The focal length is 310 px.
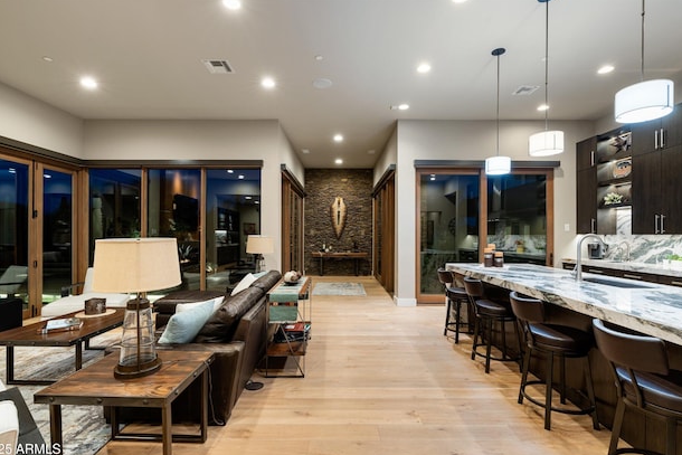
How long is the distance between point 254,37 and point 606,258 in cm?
629

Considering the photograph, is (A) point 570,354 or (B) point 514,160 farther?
(B) point 514,160

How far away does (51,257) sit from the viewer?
5263 mm

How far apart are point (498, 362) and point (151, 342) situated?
129 inches

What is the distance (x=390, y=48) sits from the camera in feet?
11.6

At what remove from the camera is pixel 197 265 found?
577cm

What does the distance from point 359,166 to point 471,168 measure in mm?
4329

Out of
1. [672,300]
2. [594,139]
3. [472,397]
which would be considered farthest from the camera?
[594,139]

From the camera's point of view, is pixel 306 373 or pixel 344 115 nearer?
pixel 306 373

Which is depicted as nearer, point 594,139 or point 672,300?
point 672,300

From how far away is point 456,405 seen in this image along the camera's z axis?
2473mm

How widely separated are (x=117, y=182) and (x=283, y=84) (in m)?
3.92

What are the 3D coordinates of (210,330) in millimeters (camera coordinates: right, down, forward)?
(-991, 782, 2325)

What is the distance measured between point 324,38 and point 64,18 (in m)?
2.57

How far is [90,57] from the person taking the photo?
3.73 metres

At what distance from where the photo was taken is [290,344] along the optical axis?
306 cm

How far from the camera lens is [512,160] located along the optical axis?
5.71m

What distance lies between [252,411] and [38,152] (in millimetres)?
5407

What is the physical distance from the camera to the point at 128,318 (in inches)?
69.2

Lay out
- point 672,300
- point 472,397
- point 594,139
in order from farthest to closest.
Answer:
point 594,139
point 472,397
point 672,300

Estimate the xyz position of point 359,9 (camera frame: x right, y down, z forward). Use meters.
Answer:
(0.17, -2.04, 2.92)

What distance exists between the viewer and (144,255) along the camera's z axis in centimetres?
158

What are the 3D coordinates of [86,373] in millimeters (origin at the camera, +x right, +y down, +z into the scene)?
(-1428, 822, 1708)
